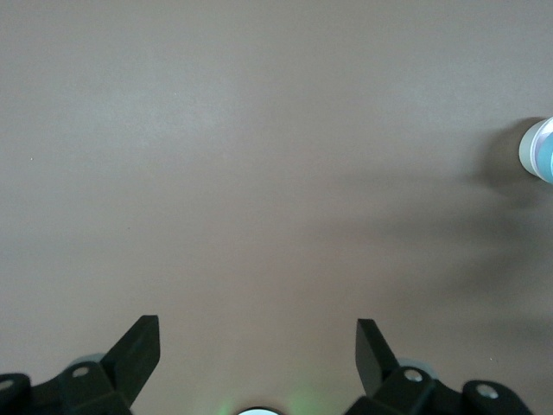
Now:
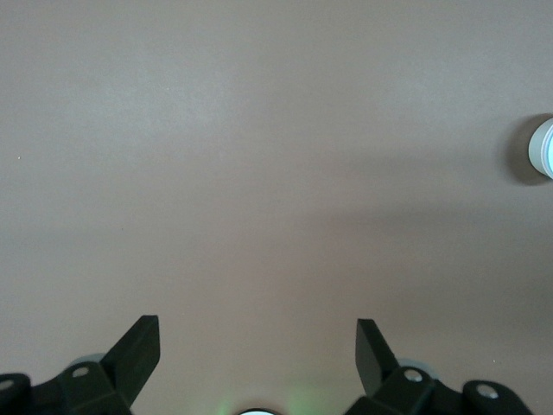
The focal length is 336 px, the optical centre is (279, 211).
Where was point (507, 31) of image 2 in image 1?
[496, 40]
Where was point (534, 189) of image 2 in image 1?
[526, 190]
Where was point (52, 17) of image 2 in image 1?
[66, 26]
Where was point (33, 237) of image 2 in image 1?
[41, 236]
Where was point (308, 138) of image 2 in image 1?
[309, 141]
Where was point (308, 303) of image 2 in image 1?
[308, 302]
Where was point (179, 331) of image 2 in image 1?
[182, 330]
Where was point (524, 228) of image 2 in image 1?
[517, 228]
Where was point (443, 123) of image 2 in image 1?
[437, 126]
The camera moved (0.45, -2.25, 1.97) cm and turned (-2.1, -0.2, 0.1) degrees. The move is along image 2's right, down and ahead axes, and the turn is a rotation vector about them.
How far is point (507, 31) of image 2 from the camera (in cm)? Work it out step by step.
Same point in image 1: (496, 40)
Lens distortion: small
With the camera's turn undone = (496, 40) rotated by (2.1, 0.2, -0.1) degrees = (502, 23)
Shift in y = 23 - 31 = -8 px, too small to triangulate
Depth ≈ 52.4 cm
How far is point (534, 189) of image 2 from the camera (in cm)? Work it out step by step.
Same point in image 1: (526, 190)
Lens distortion: small
With the camera's turn undone = (526, 190) rotated by (2.1, 0.2, -0.1) degrees = (529, 177)
Shift in y = 177 - 189 = -12 px
Pixels from centre = 177 - 211 = -34 px
Depth = (focal length × move down - pixels from centre × move ahead) / shift = (336 × (-2.25) - (-34) × 1.97) / (-12) = (-756 - (-66.98)) / (-12) = -689.02 / (-12) = 57.4 cm
